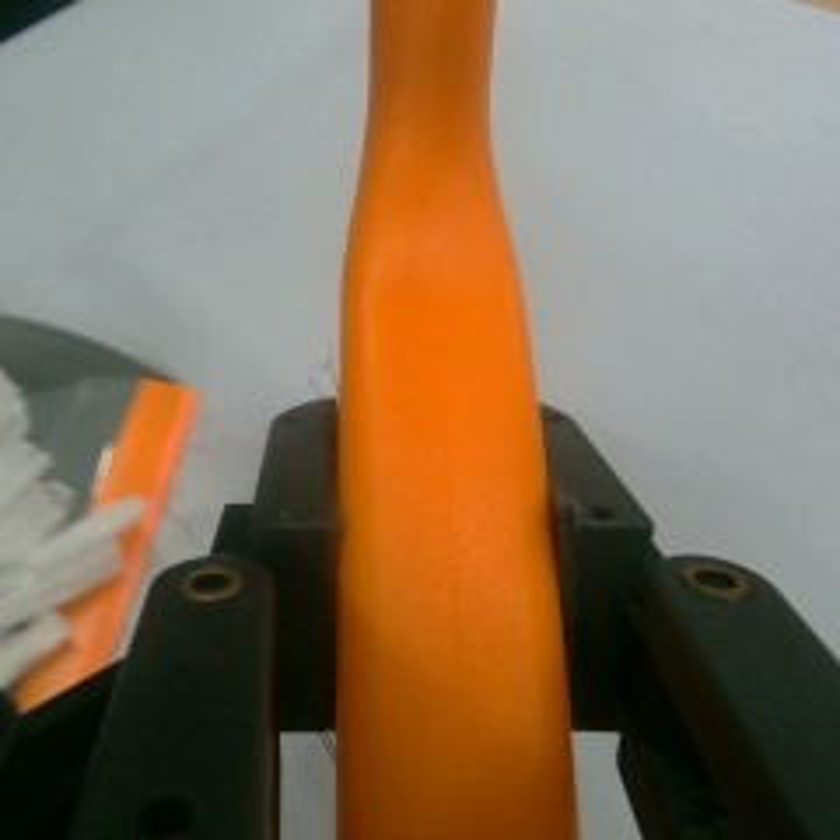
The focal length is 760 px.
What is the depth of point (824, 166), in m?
0.23
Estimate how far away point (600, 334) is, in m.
0.21
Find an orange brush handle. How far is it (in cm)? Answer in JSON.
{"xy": [456, 726], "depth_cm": 7.1}
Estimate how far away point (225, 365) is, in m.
0.23
